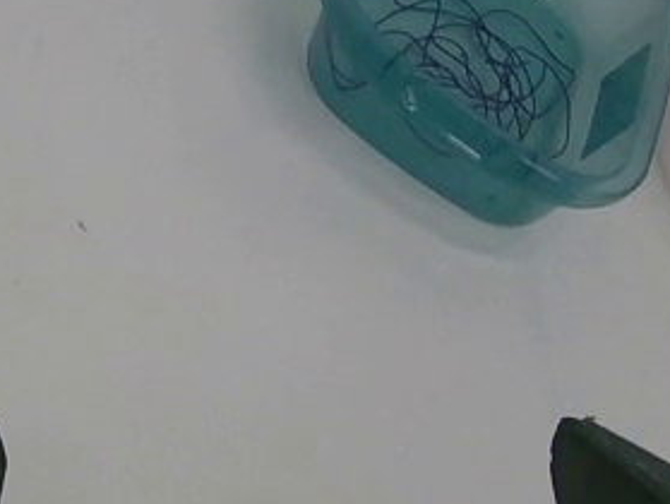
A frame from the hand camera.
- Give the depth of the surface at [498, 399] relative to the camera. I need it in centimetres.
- The camera is 55.9 cm from the surface at [498, 399].
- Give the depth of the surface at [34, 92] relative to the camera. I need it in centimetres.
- The camera is 51.9 cm from the surface at [34, 92].
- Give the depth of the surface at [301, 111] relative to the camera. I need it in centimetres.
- The camera is 61.5 cm from the surface at [301, 111].
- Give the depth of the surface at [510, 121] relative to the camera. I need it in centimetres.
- The camera is 71.7 cm from the surface at [510, 121].
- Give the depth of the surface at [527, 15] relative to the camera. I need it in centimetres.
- The camera is 81.4 cm from the surface at [527, 15].
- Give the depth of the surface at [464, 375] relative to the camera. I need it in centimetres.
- The camera is 55.6 cm from the surface at [464, 375].
